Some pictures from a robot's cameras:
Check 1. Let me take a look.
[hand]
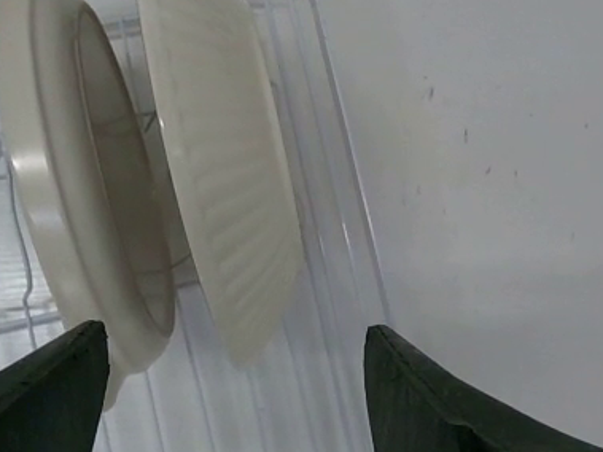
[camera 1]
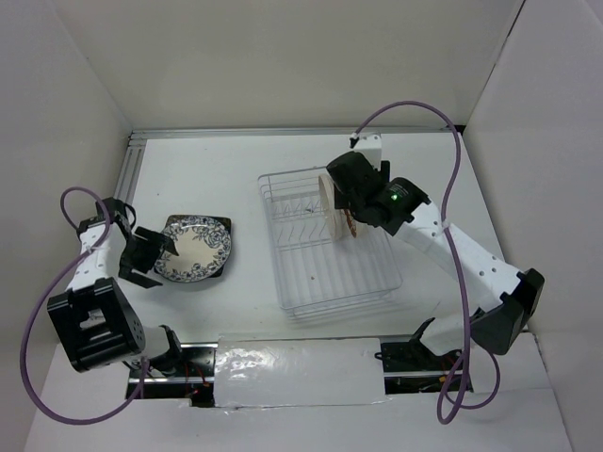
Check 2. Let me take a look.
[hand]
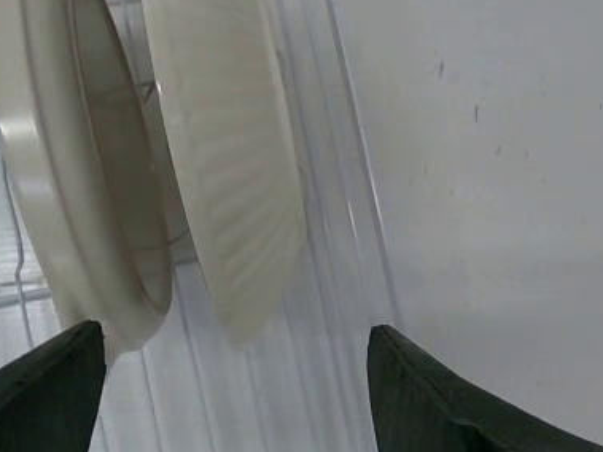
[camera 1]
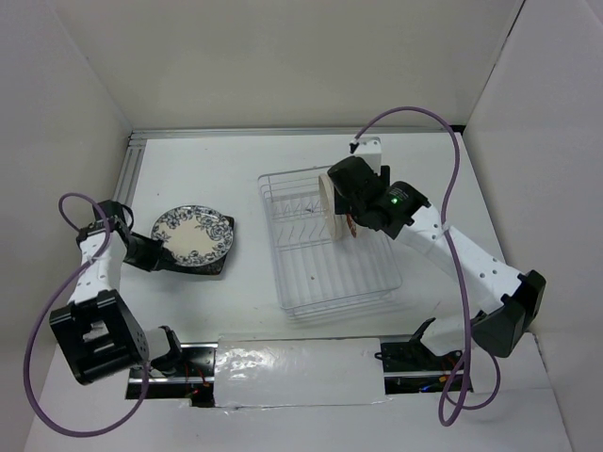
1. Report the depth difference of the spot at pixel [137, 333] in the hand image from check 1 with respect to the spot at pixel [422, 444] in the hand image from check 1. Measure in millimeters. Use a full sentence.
The spot at pixel [137, 333] in the hand image from check 1 is farther from the camera than the spot at pixel [422, 444] in the hand image from check 1 by 149 mm.
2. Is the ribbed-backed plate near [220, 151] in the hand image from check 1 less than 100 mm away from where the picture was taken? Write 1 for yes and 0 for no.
0
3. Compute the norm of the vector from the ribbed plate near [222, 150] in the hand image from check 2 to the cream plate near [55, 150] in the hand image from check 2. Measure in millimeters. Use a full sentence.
A string stretched from the ribbed plate near [222, 150] in the hand image from check 2 to the cream plate near [55, 150] in the hand image from check 2 would measure 54 mm.
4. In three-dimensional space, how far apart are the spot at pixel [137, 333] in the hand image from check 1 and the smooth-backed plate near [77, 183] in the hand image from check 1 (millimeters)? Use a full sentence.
Measured in 3D, the distance from the spot at pixel [137, 333] in the hand image from check 1 to the smooth-backed plate near [77, 183] in the hand image from check 1 is 68 mm.
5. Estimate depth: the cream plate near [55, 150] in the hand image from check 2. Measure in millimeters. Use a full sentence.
Judging by eye, the cream plate near [55, 150] in the hand image from check 2 is 196 mm from the camera.
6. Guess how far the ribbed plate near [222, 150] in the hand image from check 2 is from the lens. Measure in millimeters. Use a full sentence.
The ribbed plate near [222, 150] in the hand image from check 2 sits 196 mm from the camera.
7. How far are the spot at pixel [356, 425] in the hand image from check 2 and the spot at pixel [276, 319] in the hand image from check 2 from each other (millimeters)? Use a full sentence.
The distance separating the spot at pixel [356, 425] in the hand image from check 2 and the spot at pixel [276, 319] in the hand image from check 2 is roughly 85 mm.
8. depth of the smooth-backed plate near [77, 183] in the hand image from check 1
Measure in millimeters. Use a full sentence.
The smooth-backed plate near [77, 183] in the hand image from check 1 lies at roughly 211 mm from the camera.
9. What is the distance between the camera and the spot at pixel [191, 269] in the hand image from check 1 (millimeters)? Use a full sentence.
The spot at pixel [191, 269] in the hand image from check 1 has a depth from the camera of 397 mm.
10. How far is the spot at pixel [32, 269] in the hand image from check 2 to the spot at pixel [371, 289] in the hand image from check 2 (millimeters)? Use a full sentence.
In the real scene, the spot at pixel [32, 269] in the hand image from check 2 and the spot at pixel [371, 289] in the hand image from check 2 are separated by 211 mm, point to point.
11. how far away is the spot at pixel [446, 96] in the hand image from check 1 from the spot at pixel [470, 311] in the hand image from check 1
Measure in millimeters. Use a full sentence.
The Euclidean distance from the spot at pixel [470, 311] in the hand image from check 1 to the spot at pixel [446, 96] in the hand image from check 1 measures 148 mm.
